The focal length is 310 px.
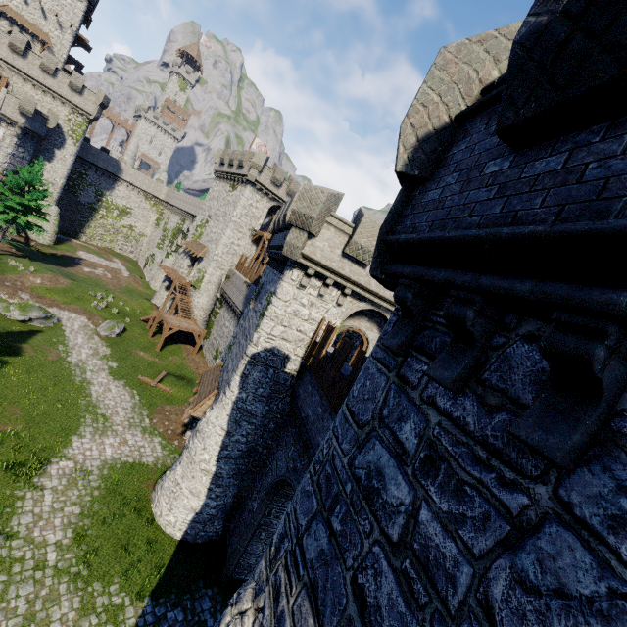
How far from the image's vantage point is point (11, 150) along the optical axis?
39281 millimetres

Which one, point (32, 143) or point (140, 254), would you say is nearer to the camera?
point (32, 143)

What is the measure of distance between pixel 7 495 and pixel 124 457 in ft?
16.8

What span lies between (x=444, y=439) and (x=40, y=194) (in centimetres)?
4559

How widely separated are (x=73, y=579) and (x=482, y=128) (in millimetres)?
17527

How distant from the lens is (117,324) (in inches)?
1235

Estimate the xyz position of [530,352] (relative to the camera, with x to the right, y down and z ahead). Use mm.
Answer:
(1649, 294, 2383)

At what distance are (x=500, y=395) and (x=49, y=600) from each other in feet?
51.9

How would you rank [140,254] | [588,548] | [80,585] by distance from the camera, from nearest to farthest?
1. [588,548]
2. [80,585]
3. [140,254]

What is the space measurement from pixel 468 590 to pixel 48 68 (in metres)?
61.5

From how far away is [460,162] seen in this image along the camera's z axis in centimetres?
354

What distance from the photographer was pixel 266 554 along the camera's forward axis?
15.3 ft

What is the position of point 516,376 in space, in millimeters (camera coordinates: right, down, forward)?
(1554, 483, 2396)

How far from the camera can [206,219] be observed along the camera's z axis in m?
40.7

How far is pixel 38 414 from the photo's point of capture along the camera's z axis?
1739cm

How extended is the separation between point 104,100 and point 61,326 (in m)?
36.7

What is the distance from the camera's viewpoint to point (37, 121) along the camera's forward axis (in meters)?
40.1

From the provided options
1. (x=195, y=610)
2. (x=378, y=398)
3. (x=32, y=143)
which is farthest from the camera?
(x=32, y=143)

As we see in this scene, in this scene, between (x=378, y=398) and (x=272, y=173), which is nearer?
(x=378, y=398)

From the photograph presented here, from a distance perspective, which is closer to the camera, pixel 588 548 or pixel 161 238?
pixel 588 548

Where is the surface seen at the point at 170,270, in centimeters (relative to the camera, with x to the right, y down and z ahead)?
(-1836, -549, 4038)

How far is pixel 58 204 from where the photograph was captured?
165ft

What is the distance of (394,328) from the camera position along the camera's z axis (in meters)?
3.95
